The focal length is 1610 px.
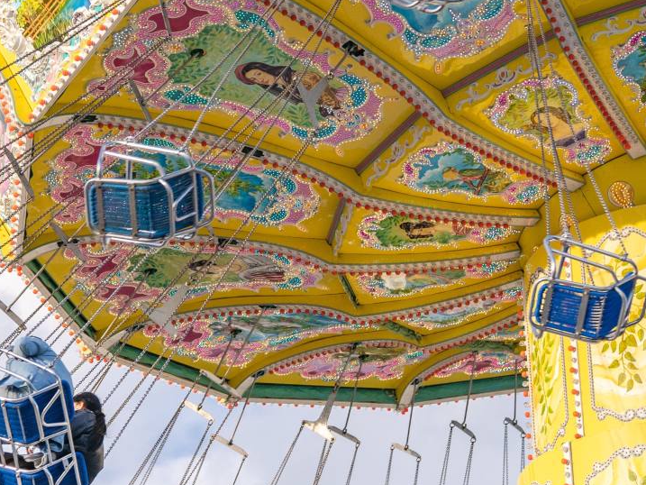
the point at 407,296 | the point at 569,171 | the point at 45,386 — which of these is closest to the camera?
the point at 45,386

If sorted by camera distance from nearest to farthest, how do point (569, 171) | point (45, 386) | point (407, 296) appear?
point (45, 386) < point (569, 171) < point (407, 296)

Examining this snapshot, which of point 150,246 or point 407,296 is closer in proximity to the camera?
point 150,246

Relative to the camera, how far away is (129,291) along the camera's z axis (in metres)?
14.4

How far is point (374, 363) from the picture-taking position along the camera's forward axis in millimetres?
15807

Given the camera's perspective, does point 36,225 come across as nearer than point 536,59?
No

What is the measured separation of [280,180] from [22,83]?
7.56 feet

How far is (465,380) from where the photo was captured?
1632cm

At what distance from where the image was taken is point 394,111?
11860 mm

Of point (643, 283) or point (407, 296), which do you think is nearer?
point (643, 283)

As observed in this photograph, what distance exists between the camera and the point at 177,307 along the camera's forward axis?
1426cm

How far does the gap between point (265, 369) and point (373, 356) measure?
107cm

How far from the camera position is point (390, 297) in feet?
47.3

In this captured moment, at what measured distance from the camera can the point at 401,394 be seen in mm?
16262

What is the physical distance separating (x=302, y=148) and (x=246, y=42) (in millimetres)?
1433

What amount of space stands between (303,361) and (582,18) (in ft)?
18.8

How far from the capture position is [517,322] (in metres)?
14.7

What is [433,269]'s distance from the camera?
44.3 ft

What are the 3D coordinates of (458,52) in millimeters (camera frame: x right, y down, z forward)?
(925, -1304, 11152)

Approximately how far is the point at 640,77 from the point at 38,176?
15.0 ft

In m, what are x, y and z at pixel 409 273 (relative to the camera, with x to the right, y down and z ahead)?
(0.73, 0.26, 13.63)

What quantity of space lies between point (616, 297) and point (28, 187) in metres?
4.70

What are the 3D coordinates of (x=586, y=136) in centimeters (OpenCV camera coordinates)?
(191, -77, 1185)
